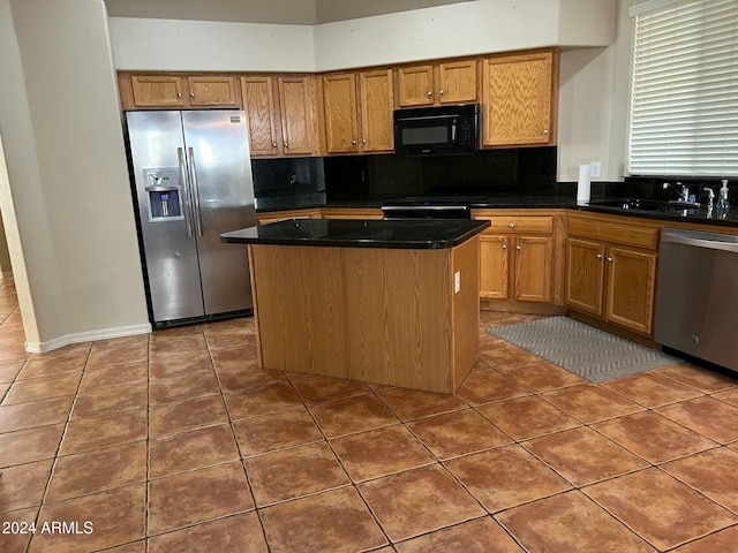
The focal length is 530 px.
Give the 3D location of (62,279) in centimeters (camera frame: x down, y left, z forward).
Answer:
(2, 228, 396)

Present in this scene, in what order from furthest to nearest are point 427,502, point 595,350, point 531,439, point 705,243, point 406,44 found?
point 406,44, point 595,350, point 705,243, point 531,439, point 427,502

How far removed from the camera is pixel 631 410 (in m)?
2.64

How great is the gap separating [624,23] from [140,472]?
4399 millimetres

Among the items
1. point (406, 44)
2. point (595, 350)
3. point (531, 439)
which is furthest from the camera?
point (406, 44)

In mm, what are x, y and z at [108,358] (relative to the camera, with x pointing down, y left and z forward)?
(575, 1812, 3715)

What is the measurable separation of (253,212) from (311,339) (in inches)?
64.1

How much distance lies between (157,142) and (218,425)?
239cm

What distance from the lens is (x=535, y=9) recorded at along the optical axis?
159 inches

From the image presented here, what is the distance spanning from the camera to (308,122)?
497 centimetres

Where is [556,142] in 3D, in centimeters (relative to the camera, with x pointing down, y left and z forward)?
(-111, -155, 440)

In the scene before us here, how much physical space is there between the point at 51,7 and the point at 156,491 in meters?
3.35

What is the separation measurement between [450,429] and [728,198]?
246 centimetres

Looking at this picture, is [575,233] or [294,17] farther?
[294,17]

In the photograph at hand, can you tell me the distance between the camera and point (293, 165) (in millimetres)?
5289

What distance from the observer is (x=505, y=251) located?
423 cm

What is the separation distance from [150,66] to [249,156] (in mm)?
1082

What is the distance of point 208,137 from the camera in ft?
13.6

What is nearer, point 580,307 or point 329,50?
point 580,307

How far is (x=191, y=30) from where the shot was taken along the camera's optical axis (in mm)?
4445

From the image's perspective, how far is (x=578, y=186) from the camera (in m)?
4.34

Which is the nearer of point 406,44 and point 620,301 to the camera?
point 620,301

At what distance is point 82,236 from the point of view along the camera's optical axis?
13.0 feet
